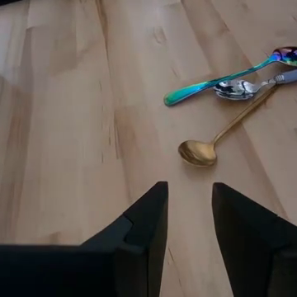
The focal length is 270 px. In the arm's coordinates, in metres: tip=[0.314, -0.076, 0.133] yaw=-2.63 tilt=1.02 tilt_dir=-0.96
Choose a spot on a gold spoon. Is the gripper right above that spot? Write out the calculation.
Gold spoon: pixel (222, 131)
Spot straight below the gripper: (208, 277)
Offset right in the image ≈ 0.028 m
Offset up in the image ≈ 0.145 m
Image right, in the arm's axes = (cos(yaw), sin(yaw)) = (cos(-2.63), sin(-2.63)) = (-0.872, -0.490)
Image up, in the arm's axes = (-sin(yaw), cos(yaw)) = (0.490, -0.872)
Move = offset right × image right + offset up × image up = 0.028 × (-0.872, -0.490) + 0.145 × (0.490, -0.872) = (0.047, -0.140) m
Target = tip + move = (0.314, -0.076) + (0.047, -0.140) = (0.361, -0.216) m
Distance to move = √(0.047² + (-0.140)²) = 0.148 m
Lined up (within 0.02 m)? 0.148 ≥ 0.02, so no
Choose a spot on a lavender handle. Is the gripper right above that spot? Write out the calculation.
Lavender handle: pixel (285, 76)
Spot straight below the gripper: (208, 277)
Offset right in the image ≈ 0.108 m
Offset up in the image ≈ 0.207 m
Image right, in the arm's axes = (cos(yaw), sin(yaw)) = (cos(-2.63), sin(-2.63)) = (-0.872, -0.490)
Image up, in the arm's axes = (-sin(yaw), cos(yaw)) = (0.490, -0.872)
Move = offset right × image right + offset up × image up = 0.108 × (-0.872, -0.490) + 0.207 × (0.490, -0.872) = (0.007, -0.233) m
Target = tip + move = (0.314, -0.076) + (0.007, -0.233) = (0.321, -0.309) m
Distance to move = √(0.007² + (-0.233)²) = 0.233 m
Lined up (within 0.02 m)? 0.233 ≥ 0.02, so no
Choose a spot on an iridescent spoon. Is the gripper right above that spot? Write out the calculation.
Iridescent spoon: pixel (294, 57)
Spot straight below the gripper: (208, 277)
Offset right in the image ≈ 0.125 m
Offset up in the image ≈ 0.236 m
Image right, in the arm's axes = (cos(yaw), sin(yaw)) = (cos(-2.63), sin(-2.63)) = (-0.872, -0.490)
Image up, in the arm's axes = (-sin(yaw), cos(yaw)) = (0.490, -0.872)
Move = offset right × image right + offset up × image up = 0.125 × (-0.872, -0.490) + 0.236 × (0.490, -0.872) = (0.007, -0.267) m
Target = tip + move = (0.314, -0.076) + (0.007, -0.267) = (0.321, -0.343) m
Distance to move = √(0.007² + (-0.267)²) = 0.267 m
Lined up (within 0.02 m)? 0.267 ≥ 0.02, so no
